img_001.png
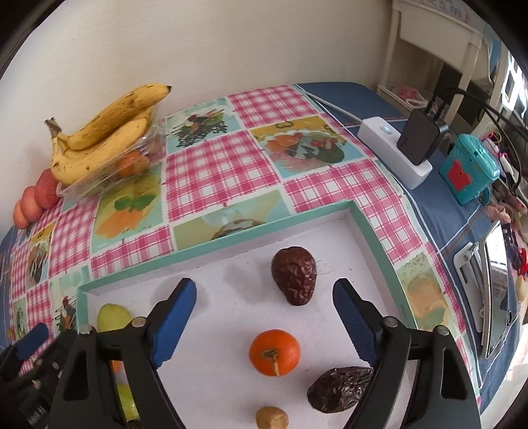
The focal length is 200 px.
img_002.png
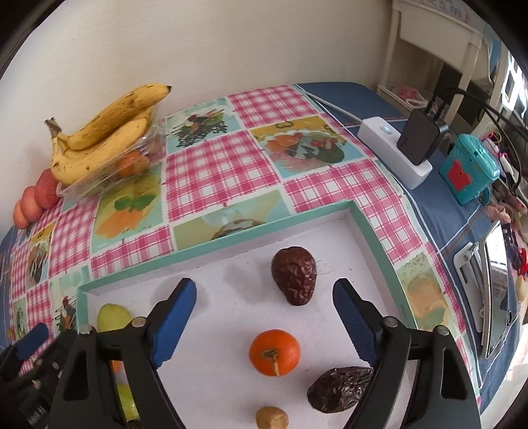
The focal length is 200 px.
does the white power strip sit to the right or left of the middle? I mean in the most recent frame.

right

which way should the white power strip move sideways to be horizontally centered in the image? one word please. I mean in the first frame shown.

left

